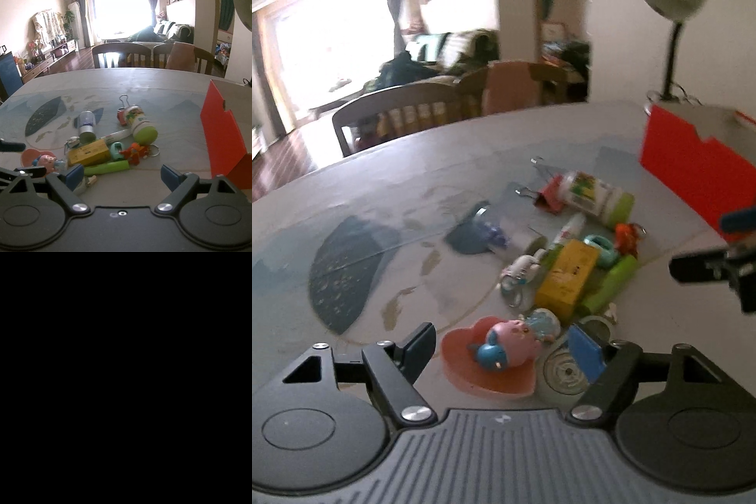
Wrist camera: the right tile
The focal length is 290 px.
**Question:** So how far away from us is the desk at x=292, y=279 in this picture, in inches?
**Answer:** 11.0

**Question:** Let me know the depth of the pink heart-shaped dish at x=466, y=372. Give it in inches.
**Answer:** 6.6

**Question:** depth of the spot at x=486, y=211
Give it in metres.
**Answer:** 0.334

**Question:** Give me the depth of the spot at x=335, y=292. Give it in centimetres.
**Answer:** 26.3

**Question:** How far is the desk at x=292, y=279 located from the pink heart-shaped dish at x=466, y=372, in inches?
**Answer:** 10.1

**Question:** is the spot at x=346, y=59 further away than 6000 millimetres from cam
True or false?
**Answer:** False

